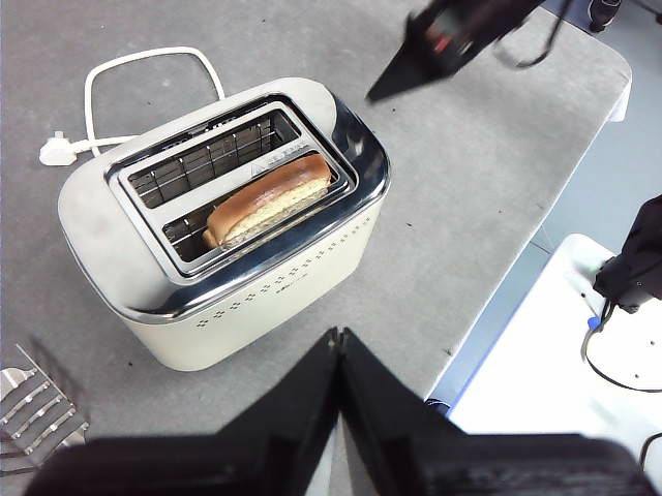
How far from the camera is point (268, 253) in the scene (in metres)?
0.34

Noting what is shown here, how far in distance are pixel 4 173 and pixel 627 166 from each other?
182.1 cm

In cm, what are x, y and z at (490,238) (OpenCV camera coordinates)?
(19.0, -1.3, 58.8)

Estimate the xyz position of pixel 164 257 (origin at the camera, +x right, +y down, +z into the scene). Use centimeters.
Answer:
(-12.1, 0.6, 32.7)

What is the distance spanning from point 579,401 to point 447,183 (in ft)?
0.98

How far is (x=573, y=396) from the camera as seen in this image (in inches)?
20.51

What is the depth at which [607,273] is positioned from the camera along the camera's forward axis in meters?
0.56

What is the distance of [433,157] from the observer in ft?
2.08

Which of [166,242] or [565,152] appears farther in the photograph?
[565,152]

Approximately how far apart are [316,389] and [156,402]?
0.42 m

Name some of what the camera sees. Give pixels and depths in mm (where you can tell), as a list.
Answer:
- bread (271, 199): 334 mm
- white power cord (145, 54)
- grey table (465, 206): 605 mm

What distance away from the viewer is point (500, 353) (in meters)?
0.54

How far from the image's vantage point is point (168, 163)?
38.0 cm

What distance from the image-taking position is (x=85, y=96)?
0.61m

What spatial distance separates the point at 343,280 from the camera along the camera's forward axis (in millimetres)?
539

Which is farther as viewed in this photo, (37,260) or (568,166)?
(568,166)

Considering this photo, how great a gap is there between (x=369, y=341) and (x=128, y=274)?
0.27 metres

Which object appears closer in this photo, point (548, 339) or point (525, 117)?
point (548, 339)
